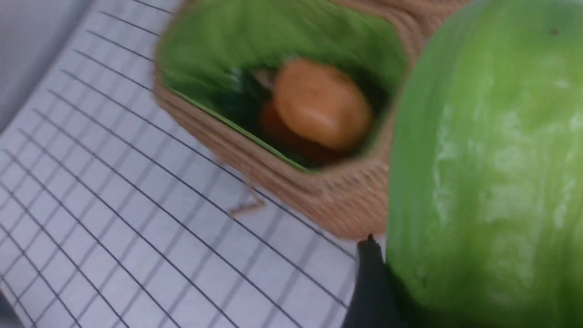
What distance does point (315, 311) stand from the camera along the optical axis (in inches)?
15.72

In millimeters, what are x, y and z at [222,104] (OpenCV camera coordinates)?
(-83, -71, 440)

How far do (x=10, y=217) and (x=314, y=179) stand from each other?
53.0cm

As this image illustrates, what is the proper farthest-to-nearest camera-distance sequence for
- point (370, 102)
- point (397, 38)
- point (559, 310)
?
point (370, 102) > point (397, 38) > point (559, 310)

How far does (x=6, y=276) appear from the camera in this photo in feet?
1.836

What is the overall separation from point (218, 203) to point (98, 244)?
17.2 centimetres

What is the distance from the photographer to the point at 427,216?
95mm

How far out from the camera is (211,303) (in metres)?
0.441

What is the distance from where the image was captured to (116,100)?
648 mm

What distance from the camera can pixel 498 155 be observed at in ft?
0.285

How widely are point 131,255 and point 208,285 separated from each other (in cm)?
11.9

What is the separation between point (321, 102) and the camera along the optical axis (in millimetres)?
370

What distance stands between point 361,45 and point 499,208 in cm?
31.6

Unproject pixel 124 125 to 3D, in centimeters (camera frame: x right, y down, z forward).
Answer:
(-26.1, -6.7, 61.5)

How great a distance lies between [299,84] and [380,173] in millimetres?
126

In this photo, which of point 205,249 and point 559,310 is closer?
point 559,310

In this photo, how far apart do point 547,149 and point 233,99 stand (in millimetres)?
396

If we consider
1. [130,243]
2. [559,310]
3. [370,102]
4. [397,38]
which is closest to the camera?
[559,310]

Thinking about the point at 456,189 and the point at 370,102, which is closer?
the point at 456,189

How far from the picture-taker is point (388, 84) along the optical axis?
0.386 metres

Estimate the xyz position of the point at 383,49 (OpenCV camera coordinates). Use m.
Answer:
(0.072, -0.105, 0.357)

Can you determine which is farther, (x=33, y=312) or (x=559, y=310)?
(x=33, y=312)

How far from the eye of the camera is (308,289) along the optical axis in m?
0.412
